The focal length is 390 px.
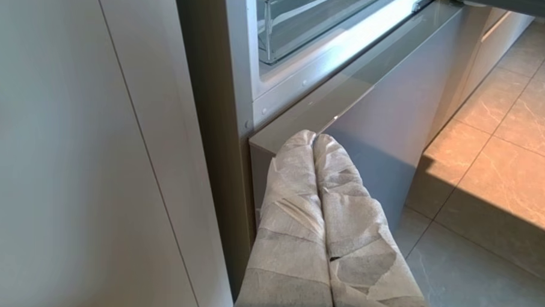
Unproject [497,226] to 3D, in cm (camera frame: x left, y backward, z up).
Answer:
(-75.1, -128.4, -24.5)

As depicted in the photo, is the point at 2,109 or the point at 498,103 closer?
the point at 2,109

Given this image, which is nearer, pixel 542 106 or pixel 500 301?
pixel 500 301

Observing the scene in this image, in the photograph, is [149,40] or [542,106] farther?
[542,106]

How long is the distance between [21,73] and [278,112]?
0.967 feet

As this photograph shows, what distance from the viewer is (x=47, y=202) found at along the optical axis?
304 millimetres

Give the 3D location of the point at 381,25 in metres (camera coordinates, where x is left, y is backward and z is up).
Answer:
(-0.173, -0.626, 0.203)

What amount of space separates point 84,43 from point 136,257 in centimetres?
23.2

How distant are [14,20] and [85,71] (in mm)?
55

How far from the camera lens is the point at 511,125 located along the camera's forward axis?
64.54 inches

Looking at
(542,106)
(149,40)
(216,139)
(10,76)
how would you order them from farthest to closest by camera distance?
(542,106)
(216,139)
(149,40)
(10,76)

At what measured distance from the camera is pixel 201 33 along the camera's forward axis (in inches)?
14.58

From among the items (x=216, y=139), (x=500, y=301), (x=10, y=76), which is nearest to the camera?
(x=10, y=76)

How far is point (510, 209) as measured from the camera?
133.2 centimetres

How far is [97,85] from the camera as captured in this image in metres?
0.293

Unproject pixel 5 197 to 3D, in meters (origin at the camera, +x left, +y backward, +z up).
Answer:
(0.191, -0.280, -0.032)

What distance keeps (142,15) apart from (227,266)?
1.458ft

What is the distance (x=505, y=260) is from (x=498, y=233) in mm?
102

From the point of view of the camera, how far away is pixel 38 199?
29.7 cm

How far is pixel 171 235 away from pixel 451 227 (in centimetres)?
110.4

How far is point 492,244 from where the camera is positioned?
1.235 metres

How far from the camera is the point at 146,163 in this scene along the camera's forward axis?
36.9cm

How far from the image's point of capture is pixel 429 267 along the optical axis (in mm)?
1180
